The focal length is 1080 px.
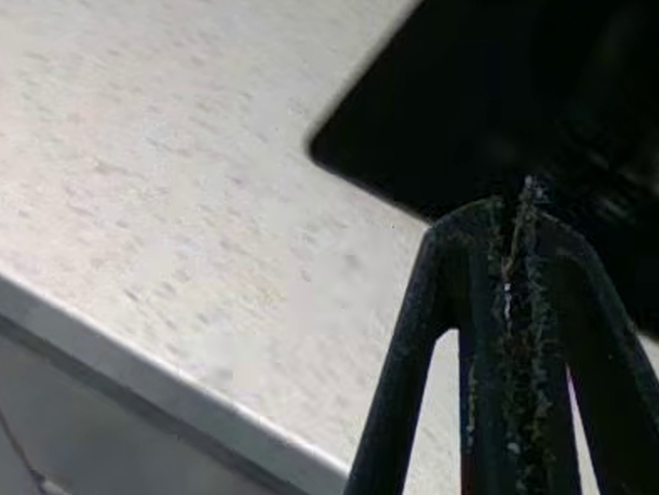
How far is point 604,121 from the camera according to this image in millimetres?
434

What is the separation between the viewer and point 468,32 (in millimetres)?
455

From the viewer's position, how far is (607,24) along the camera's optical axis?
1.510ft

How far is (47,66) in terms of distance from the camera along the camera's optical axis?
17.62 inches

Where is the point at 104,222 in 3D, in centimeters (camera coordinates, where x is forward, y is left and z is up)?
(41.1, 8.4, 0.9)

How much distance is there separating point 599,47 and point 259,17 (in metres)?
0.146

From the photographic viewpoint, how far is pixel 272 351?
0.387 meters

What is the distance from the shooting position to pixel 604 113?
437 millimetres

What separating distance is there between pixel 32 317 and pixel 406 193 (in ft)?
0.488

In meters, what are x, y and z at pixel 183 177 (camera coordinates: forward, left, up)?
(0.423, 0.056, 0.027)

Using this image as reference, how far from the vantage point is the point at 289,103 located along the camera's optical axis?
17.45 inches

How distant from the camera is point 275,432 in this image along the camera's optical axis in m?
0.371

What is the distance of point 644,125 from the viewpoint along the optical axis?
43.5 centimetres

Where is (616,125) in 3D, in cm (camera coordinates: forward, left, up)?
(43.4, -11.7, 5.0)
